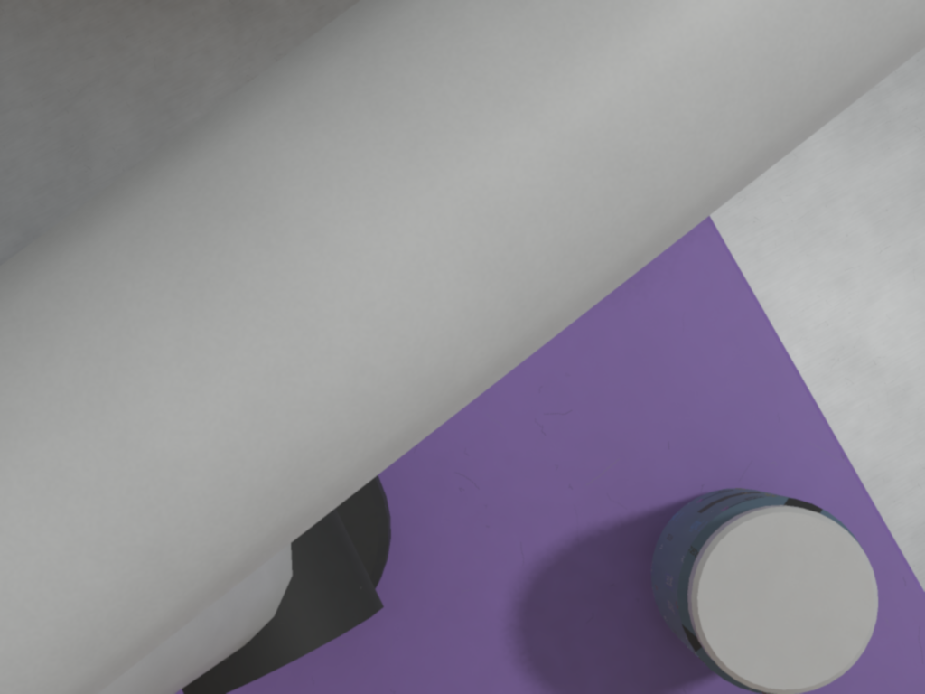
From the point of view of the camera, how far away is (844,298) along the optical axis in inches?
65.41

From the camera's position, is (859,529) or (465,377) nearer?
(465,377)

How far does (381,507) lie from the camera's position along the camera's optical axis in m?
0.730

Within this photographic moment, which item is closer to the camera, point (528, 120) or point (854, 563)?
point (528, 120)

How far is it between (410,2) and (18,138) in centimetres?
148.5

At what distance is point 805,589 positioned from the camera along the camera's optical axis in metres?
0.641

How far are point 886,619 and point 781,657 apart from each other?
5.47 inches

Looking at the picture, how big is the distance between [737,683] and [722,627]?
0.103 ft

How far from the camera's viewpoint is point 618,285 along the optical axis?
0.901ft

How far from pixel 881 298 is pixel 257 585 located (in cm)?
120.2

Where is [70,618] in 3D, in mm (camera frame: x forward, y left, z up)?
(242, 56, -38)

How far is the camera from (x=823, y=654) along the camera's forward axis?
640 millimetres

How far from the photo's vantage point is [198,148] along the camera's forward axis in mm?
254

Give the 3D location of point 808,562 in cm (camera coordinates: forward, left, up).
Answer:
(64.1, -13.0, -8.1)

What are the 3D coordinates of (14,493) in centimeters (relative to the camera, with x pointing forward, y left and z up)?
(23.6, 6.2, -2.0)

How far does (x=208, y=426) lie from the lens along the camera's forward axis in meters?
0.241

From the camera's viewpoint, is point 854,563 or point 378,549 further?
point 378,549

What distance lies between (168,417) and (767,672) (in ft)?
1.456

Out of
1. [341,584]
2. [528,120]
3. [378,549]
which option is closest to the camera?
[528,120]

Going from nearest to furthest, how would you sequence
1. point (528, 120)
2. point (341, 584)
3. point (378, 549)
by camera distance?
point (528, 120)
point (341, 584)
point (378, 549)

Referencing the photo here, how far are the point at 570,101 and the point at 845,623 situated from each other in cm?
43.6

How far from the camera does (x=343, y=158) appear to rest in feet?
0.802

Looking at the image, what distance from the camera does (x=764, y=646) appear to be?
640 millimetres
